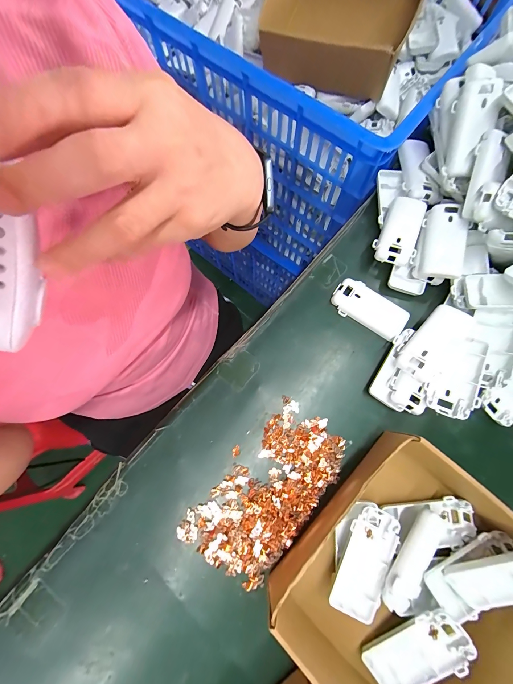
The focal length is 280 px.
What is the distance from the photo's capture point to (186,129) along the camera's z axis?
135mm

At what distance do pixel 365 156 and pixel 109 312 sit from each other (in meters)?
0.368

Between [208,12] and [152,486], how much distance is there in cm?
78.0

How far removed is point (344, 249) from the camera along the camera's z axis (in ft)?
1.294

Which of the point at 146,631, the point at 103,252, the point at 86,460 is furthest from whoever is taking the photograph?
the point at 86,460

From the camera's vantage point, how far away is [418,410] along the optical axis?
0.317 meters

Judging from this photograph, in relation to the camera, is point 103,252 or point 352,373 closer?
point 103,252

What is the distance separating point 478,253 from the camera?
1.142ft

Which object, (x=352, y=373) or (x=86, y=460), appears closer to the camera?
(x=352, y=373)

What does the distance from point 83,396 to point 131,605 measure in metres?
0.223

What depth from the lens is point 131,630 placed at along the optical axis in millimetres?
287

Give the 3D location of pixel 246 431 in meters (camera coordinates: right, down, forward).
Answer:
(-0.011, 0.104, 0.327)

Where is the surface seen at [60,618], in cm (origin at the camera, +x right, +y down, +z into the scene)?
(-20.0, 28.3, 28.5)

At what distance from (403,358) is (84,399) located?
352mm

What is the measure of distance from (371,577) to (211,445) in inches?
8.05

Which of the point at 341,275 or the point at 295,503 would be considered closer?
the point at 295,503

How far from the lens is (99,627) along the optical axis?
284 mm

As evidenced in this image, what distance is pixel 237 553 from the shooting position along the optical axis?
0.295 meters

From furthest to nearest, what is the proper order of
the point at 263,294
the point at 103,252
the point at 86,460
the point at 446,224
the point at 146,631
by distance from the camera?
the point at 263,294 → the point at 86,460 → the point at 446,224 → the point at 146,631 → the point at 103,252

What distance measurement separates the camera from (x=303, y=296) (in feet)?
1.207

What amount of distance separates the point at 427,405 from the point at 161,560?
33.3cm

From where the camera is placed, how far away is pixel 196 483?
314 millimetres

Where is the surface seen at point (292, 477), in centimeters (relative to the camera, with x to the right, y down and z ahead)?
(4.0, 15.0, 30.8)
